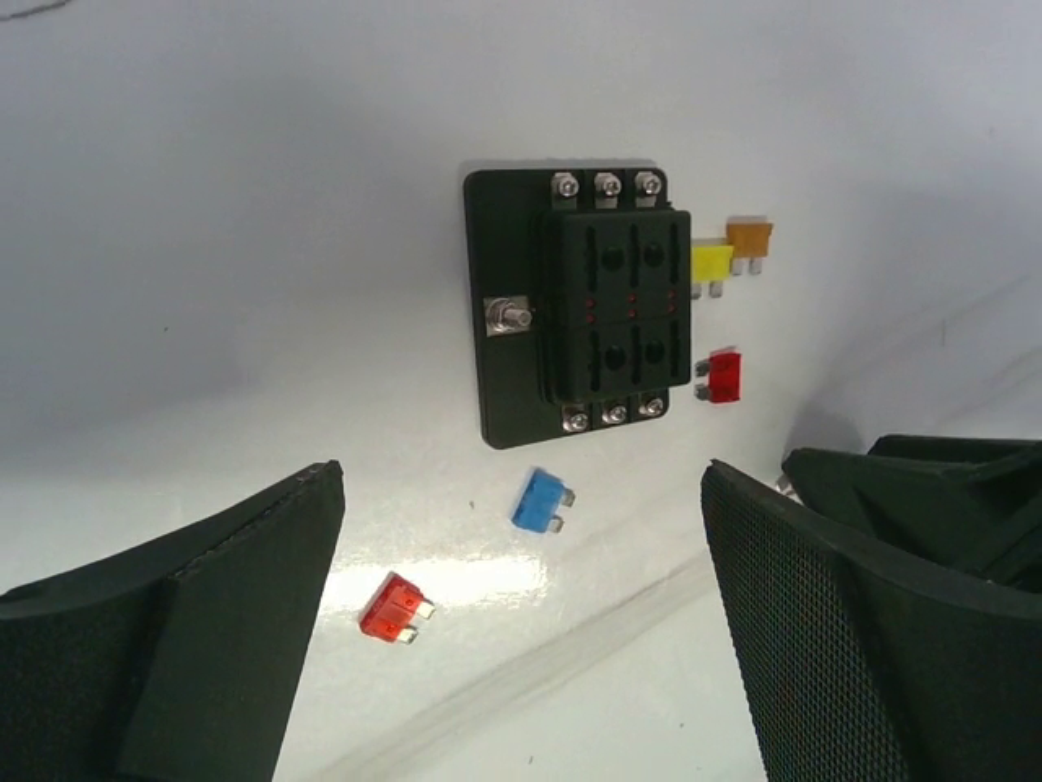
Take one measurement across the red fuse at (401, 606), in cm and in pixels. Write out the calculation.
Real size ≈ 1.9 cm
Edge pixels: (381, 638), (415, 587)
Size in the image = √((415 − 381)² + (638 − 587)²) = 61 px
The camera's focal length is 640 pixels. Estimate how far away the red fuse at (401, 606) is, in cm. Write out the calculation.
Depth = focal length × real size / size in the image = 640 × 1.9 / 61 = 19.9 cm
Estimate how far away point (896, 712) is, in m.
0.076
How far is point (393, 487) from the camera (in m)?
0.196
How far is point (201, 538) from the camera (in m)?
0.098
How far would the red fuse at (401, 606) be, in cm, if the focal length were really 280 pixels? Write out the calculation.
Depth = focal length × real size / size in the image = 280 × 1.9 / 61 = 8.7 cm
